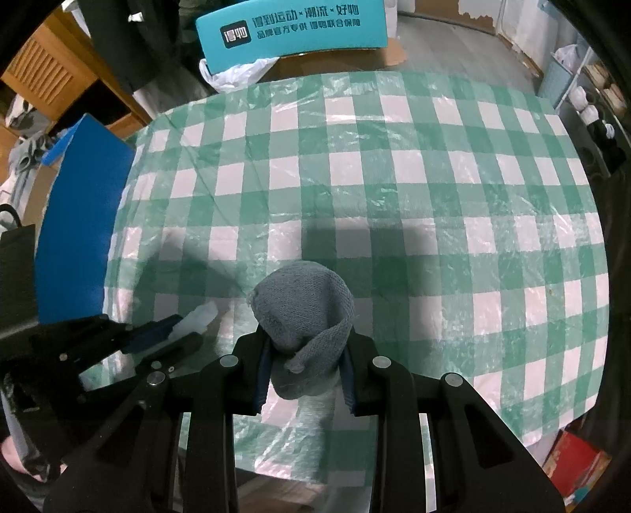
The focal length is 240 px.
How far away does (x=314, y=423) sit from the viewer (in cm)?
15.2

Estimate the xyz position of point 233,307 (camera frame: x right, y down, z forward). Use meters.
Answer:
(-0.062, 0.045, 0.201)

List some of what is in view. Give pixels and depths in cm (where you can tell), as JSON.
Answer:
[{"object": "checked cloth", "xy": [394, 166], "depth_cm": 20.3}, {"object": "grey sock", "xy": [303, 311], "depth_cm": 9.0}, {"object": "teal sign", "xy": [292, 31]}]

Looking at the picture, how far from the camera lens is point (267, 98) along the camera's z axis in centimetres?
23.2

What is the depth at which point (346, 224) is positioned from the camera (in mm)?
202

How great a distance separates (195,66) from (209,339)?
33.66 inches

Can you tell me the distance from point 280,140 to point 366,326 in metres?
0.192

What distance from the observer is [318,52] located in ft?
1.104

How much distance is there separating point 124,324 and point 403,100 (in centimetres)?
33.2

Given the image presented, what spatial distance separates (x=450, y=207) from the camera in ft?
0.608

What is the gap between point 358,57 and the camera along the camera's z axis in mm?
355

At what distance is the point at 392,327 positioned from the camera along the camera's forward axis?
174 mm

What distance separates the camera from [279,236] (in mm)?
210

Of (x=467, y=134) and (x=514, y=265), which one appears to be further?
(x=467, y=134)

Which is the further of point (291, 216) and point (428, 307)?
point (291, 216)

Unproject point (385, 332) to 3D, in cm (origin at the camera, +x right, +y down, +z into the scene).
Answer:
(6.2, 6.0, 17.4)

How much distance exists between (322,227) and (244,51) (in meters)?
0.394
